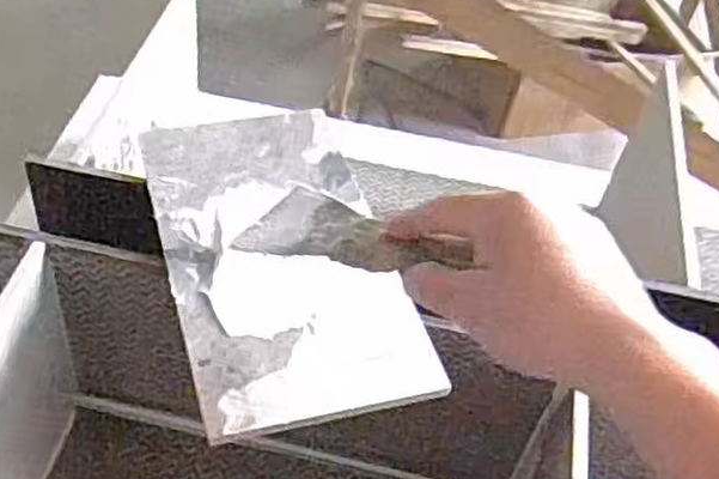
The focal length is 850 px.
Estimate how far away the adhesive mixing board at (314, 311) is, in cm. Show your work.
Opposite edges: (261, 116), (329, 420)
True span: about 21.4 cm
Span in pixels = sqrt((329 - 261)^2 + (420 - 116)^2) = 312 px
Depth = focal length * true span / span in pixels = 850 * 21.4 / 312 = 58.3 cm
